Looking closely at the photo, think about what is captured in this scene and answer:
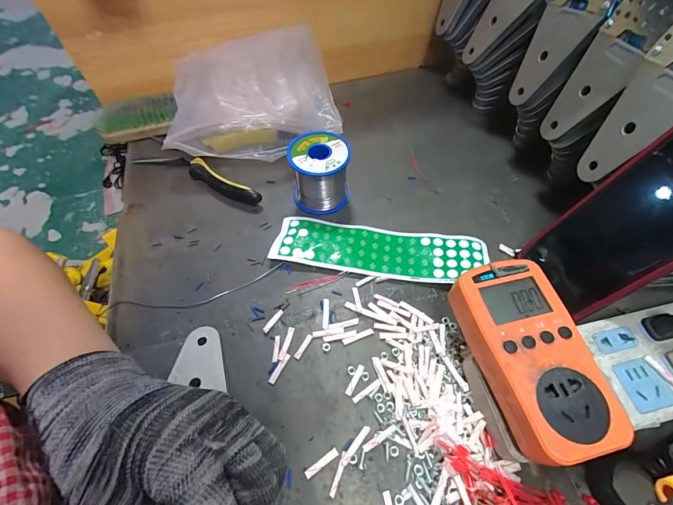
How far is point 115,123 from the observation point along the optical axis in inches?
17.67

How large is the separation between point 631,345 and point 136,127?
588 millimetres

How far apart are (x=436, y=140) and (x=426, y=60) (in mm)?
186

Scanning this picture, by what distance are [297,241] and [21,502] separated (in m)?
0.27

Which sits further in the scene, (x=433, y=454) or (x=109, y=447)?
(x=433, y=454)

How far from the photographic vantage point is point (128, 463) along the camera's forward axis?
14.7 cm

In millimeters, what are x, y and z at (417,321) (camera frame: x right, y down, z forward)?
(74, 64, 303)

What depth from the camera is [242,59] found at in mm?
391

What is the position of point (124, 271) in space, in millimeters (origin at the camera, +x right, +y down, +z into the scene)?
(-222, 20, 346)

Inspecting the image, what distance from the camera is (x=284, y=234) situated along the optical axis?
35.8cm

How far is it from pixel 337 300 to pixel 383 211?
12.7 cm

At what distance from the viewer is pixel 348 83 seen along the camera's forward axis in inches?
21.09

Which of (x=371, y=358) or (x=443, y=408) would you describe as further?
(x=371, y=358)

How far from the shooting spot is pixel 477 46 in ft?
1.38

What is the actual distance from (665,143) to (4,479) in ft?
1.63

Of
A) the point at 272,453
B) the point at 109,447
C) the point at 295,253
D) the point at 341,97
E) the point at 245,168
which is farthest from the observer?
the point at 341,97

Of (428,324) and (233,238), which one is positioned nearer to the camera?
(428,324)

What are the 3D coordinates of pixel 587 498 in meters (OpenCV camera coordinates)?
(0.178, 0.174, 0.235)

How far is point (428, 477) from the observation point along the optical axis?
24.0 centimetres

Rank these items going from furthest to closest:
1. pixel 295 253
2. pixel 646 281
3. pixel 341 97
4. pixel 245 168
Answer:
pixel 341 97, pixel 245 168, pixel 295 253, pixel 646 281

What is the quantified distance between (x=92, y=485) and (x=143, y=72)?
0.49 metres

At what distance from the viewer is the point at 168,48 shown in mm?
436

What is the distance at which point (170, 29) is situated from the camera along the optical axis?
0.41m
